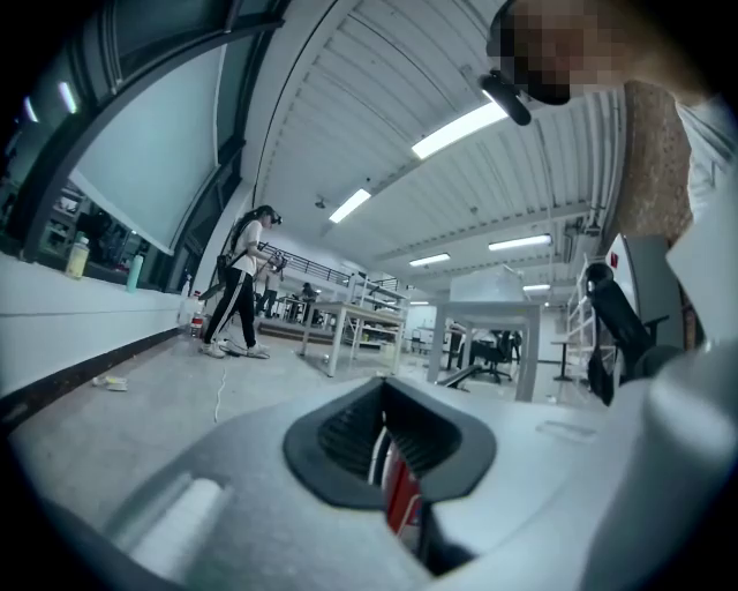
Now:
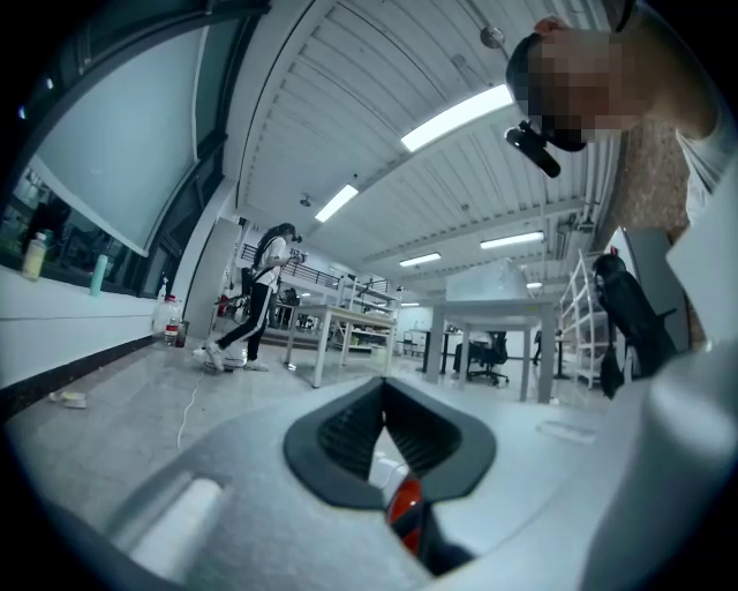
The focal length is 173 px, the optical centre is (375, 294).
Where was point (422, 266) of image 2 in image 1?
[432, 265]
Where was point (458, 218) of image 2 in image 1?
[467, 220]
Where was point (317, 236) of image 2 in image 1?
[330, 235]
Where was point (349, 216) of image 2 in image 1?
[362, 217]
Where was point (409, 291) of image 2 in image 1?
[419, 290]
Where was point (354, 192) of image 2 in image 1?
[367, 195]
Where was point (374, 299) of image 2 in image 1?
[384, 297]
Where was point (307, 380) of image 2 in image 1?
[323, 371]
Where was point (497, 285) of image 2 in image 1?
[494, 288]
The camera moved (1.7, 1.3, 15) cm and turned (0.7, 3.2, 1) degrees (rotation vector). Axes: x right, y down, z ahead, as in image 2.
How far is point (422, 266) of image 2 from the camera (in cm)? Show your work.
In image 1: (432, 265)
Lens distortion: small
With the camera's turn undone = (432, 265) rotated by (-0.7, -3.2, -1) degrees = (421, 267)
Disparity in x = 421 − 422 = -1 px, too small to triangulate
Depth by eye ≈ 490.4 cm
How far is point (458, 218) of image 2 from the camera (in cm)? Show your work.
In image 1: (467, 220)
Lens distortion: too large to triangulate
Depth by eye ≈ 292.8 cm
